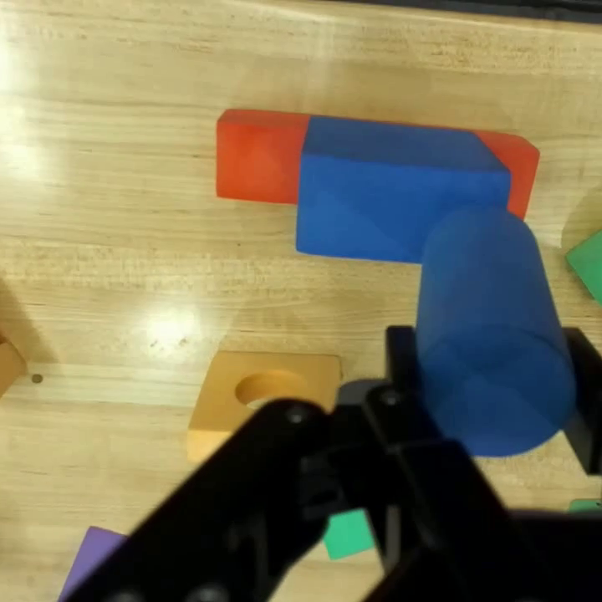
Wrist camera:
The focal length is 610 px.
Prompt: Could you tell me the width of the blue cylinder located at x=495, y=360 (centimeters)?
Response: It measures about 4 centimeters.

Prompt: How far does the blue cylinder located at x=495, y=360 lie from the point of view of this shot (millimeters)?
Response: The camera is 142 millimeters from the blue cylinder located at x=495, y=360.

